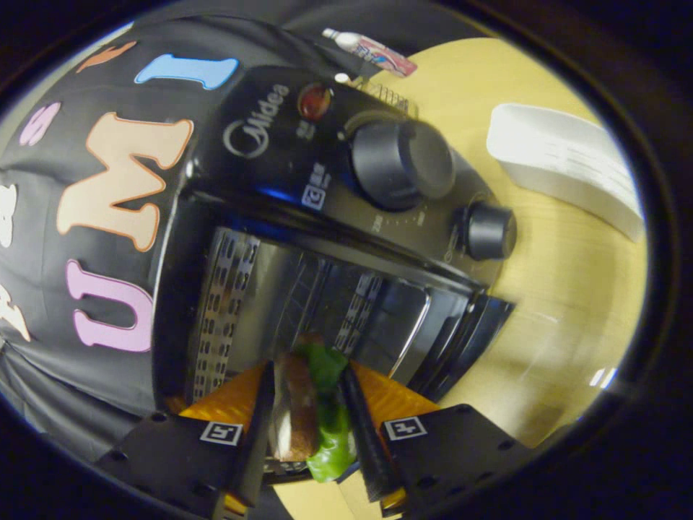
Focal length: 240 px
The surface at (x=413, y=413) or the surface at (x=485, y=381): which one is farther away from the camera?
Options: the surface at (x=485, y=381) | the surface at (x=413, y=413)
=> the surface at (x=485, y=381)
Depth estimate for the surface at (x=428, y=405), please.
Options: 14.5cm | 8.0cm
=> 8.0cm
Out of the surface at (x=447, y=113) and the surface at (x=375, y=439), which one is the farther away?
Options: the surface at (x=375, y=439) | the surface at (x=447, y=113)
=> the surface at (x=447, y=113)
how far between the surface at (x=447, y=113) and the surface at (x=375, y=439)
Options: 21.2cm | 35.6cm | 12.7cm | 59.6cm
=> 35.6cm
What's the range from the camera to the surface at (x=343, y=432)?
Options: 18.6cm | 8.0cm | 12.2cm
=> 8.0cm
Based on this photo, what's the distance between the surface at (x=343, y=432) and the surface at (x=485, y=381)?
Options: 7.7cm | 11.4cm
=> 11.4cm
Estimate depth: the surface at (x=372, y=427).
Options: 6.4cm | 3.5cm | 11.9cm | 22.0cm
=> 6.4cm
